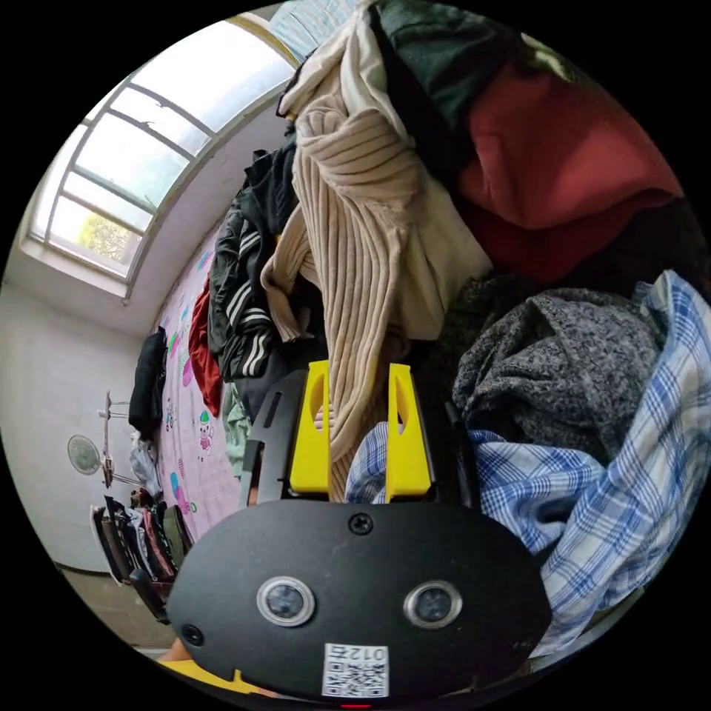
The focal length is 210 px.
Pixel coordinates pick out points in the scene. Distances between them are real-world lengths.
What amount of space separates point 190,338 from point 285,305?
0.368 m

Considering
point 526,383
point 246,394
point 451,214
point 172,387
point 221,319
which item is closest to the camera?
point 526,383

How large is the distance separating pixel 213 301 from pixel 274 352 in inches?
9.59

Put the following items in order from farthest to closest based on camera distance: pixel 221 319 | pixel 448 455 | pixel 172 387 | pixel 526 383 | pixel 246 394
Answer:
pixel 172 387 → pixel 221 319 → pixel 246 394 → pixel 526 383 → pixel 448 455

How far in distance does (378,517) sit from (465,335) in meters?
0.155

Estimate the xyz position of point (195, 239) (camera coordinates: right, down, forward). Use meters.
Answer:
(-1.257, -0.955, 1.164)

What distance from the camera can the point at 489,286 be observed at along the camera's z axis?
5.37 inches

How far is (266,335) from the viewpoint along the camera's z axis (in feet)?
1.083

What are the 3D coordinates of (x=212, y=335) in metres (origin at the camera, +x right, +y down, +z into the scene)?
(-0.341, -0.062, 0.419)

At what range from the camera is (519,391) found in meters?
0.092

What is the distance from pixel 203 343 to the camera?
49.5 centimetres

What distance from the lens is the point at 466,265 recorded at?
0.142 meters

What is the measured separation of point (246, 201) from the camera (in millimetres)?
314

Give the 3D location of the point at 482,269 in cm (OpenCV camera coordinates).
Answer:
(10.0, -7.4, 13.8)

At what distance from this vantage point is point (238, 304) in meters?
0.350

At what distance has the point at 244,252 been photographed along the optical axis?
33.6cm

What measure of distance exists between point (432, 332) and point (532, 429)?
11.8 centimetres

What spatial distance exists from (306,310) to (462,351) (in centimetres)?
29.8

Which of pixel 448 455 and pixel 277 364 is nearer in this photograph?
pixel 448 455

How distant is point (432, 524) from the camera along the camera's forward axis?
0.043 m

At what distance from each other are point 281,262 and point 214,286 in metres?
0.238

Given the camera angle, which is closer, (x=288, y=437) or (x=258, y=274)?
(x=288, y=437)

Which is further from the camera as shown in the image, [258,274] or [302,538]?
[258,274]
